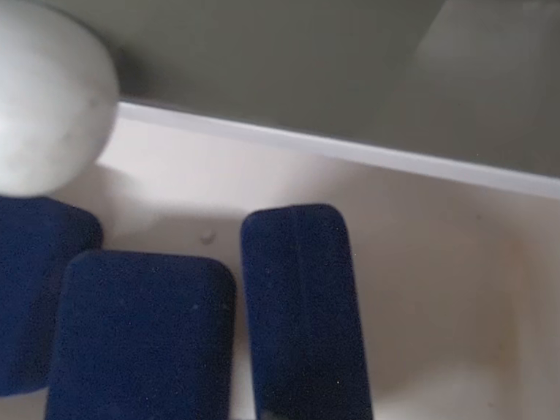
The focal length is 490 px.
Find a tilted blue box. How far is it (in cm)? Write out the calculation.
Pixel: (304, 336)
Edge pixels: (251, 359), (365, 346)
Span in the image = √((365 − 251)² + (359 − 346)²) = 115 px
Actual span ≈ 2.6 cm
Depth = focal length × actual span / span in the image = 490 × 2.6 / 115 = 11.1 cm
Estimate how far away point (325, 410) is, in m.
0.104
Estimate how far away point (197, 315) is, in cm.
14.0
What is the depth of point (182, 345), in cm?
13.7
